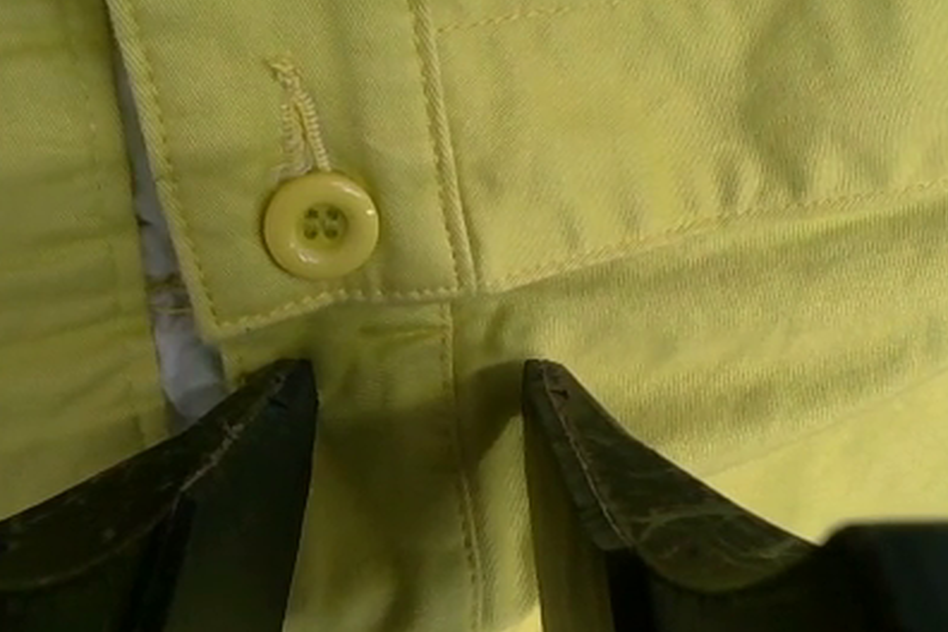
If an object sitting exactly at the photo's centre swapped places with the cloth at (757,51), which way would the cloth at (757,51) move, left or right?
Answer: left
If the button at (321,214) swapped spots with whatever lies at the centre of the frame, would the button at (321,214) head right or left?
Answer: right
